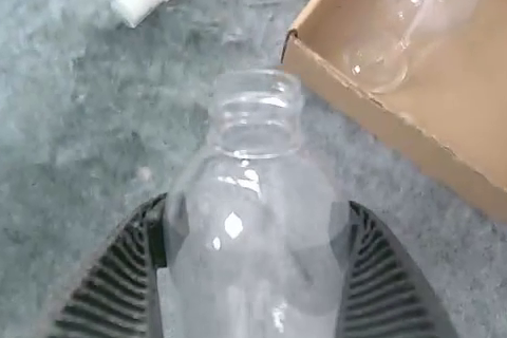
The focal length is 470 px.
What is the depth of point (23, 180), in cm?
25.8
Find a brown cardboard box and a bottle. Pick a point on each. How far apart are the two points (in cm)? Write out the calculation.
Brown cardboard box: pixel (503, 132), depth ≈ 29.3 cm
Bottle: pixel (226, 232), depth ≈ 11.3 cm
Difference in the image plane ≈ 15.2 cm
Depth difference = 29.3 − 11.3 = 18.0 cm
Total distance = √(difference in the image plane² + depth difference²) = √(15.2² + 18.0²) = 23.6 cm
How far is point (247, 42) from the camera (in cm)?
29.3
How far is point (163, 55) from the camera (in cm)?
28.4
